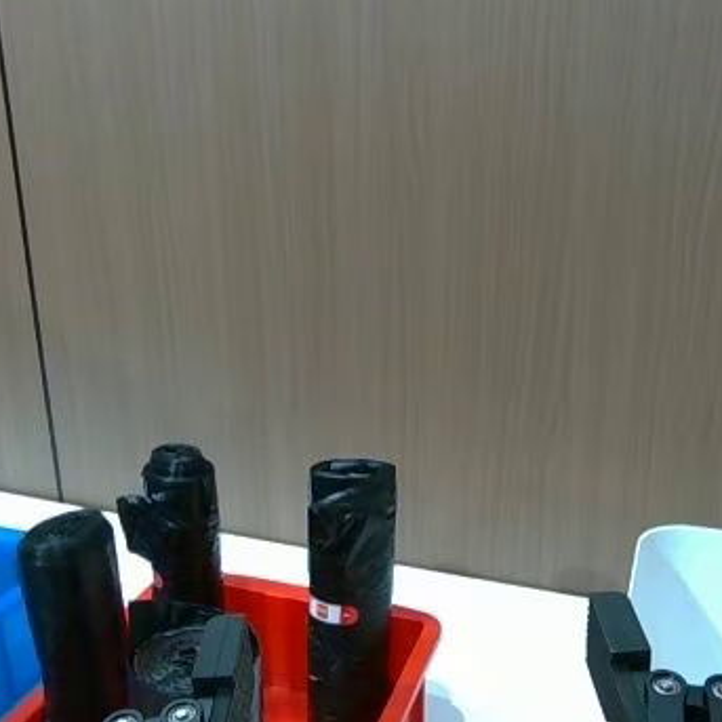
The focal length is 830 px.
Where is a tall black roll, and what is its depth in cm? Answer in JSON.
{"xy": [350, 514], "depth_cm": 41.4}
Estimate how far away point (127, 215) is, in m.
0.638
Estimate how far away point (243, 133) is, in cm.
58.9
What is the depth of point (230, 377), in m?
0.652
